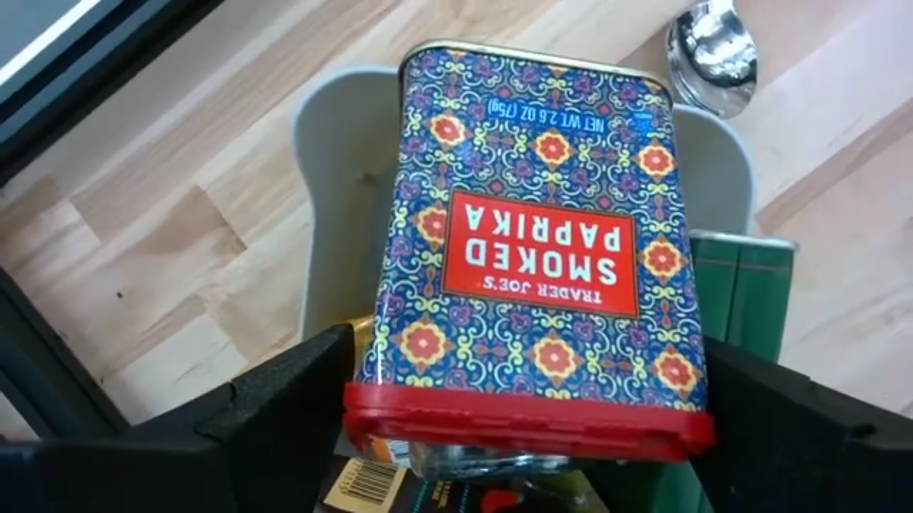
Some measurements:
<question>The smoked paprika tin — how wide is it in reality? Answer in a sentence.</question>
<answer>In reality, the smoked paprika tin is 6 centimetres wide.</answer>
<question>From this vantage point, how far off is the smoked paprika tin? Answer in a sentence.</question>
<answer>The camera is separated from the smoked paprika tin by 9 centimetres.</answer>
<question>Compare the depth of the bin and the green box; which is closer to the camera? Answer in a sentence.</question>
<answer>Measured from the camera, the closer of the bin and the green box is the green box.</answer>
